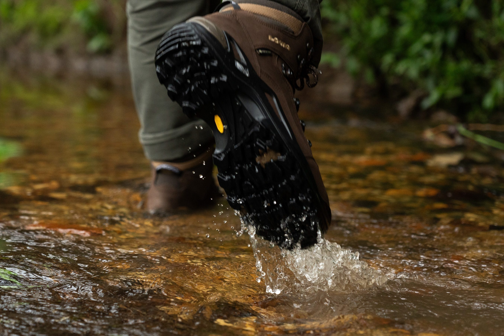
Operator: What distance is the brown hiking boot at pixel (253, 112) from the camera at? Report lengths in cm. Round it. Format: JSON
Robot: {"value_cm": 92}
Operator: distance from camera to the spot at (197, 188)? Report lengths in cm. Round it. Format: JSON
Robot: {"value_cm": 124}
Operator: In three-dimensional space, how far apart are the spot at (197, 188) and the brown hiking boot at pixel (253, 112)? Report lengths in cm. Round it. Format: JSON
Robot: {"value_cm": 35}
Operator: What is the depth value of the spot at (281, 14)? Report lengths in cm. Round it. Format: JSON
Robot: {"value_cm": 97}
